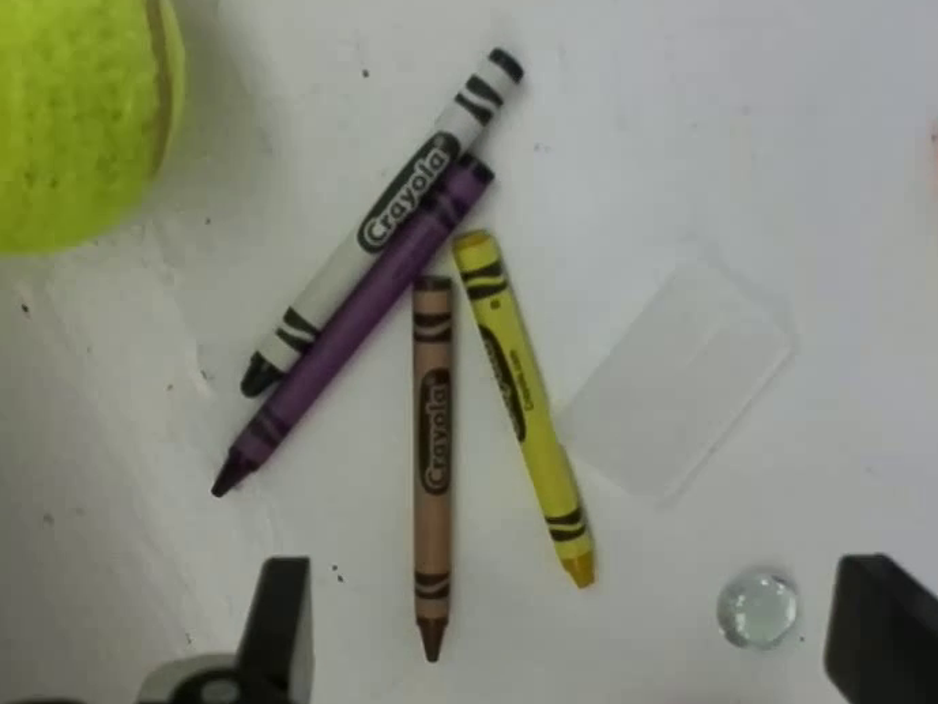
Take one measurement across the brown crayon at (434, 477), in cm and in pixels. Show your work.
Real size ~ 9.0 cm
Opposite edges: (433, 274), (435, 661)
Size in the image = sqrt((435 - 433)**2 + (661 - 274)**2) = 387 px
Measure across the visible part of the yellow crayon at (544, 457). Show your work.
Real size ~ 8.6 cm
Opposite edges: (469, 232), (587, 586)
Size in the image = sqrt((587 - 469)**2 + (586 - 232)**2) = 373 px
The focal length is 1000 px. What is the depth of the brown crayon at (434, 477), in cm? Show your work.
Depth = focal length * real size / size in the image = 1000 * 9.0 / 387 = 23.3 cm
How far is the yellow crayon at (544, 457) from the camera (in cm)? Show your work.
Depth = focal length * real size / size in the image = 1000 * 8.6 / 373 = 23.1 cm
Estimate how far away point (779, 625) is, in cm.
24.4
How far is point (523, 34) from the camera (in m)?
0.202
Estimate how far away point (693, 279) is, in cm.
21.9
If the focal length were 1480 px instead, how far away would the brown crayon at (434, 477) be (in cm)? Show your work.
Depth = focal length * real size / size in the image = 1480 * 9.0 / 387 = 34.4 cm
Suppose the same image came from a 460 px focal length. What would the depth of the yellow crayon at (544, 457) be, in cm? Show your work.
Depth = focal length * real size / size in the image = 460 * 8.6 / 373 = 10.6 cm
